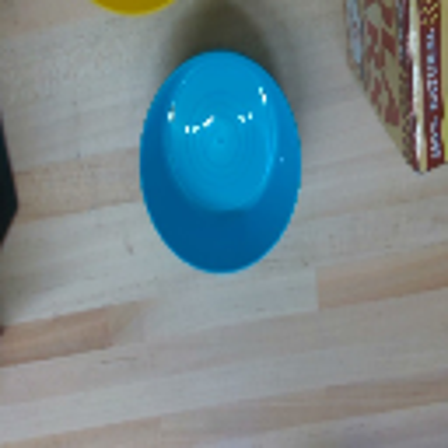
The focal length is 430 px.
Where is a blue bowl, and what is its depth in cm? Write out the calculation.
Location: (222, 169)
Opposite edges: (141, 162), (299, 162)
Span in pixels = 299 - 141 = 158 px
True span ≈ 13.8 cm
Depth = focal length * true span / span in pixels = 430 * 13.8 / 158 = 37.6 cm
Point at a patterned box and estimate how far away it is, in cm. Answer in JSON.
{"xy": [397, 50], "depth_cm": 26.8}
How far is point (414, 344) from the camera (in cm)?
43.9
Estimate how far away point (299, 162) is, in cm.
36.5
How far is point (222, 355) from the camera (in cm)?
44.7
